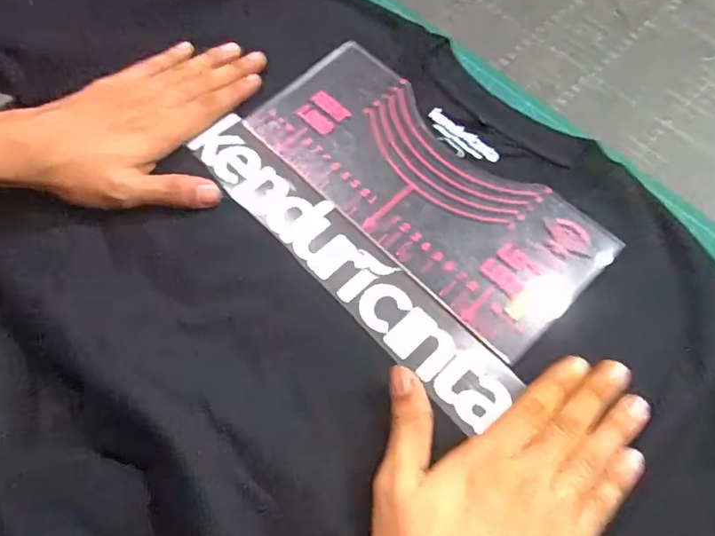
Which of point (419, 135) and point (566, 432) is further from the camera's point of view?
point (419, 135)

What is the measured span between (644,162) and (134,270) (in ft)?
1.202

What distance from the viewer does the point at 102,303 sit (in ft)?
1.067

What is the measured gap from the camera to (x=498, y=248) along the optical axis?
33.6cm

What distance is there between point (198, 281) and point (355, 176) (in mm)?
131

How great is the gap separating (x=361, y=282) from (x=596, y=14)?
0.322 meters

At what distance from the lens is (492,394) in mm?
301

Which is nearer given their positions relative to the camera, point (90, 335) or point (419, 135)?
point (90, 335)

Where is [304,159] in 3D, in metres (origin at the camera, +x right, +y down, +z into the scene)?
(-0.039, -0.079, 0.372)

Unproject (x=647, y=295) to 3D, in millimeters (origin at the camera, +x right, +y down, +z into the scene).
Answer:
(182, 17, 317)

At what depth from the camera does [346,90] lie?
1.284 feet

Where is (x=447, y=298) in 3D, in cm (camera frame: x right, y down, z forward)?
(5.8, 2.0, 32.5)

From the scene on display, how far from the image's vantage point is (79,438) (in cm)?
27.6

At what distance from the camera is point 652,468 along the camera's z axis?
28.9 cm

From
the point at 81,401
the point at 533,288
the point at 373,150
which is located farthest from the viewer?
the point at 373,150

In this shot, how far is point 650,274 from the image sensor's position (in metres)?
0.322

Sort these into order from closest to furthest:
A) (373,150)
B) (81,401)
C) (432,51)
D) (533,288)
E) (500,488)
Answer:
(500,488) → (81,401) → (533,288) → (373,150) → (432,51)

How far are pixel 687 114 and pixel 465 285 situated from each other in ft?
0.780

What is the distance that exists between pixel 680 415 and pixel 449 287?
15.3cm

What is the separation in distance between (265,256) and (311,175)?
0.069m

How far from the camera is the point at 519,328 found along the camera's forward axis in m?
0.316

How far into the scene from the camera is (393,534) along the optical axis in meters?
0.245

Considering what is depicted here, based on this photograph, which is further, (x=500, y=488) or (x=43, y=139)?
(x=43, y=139)
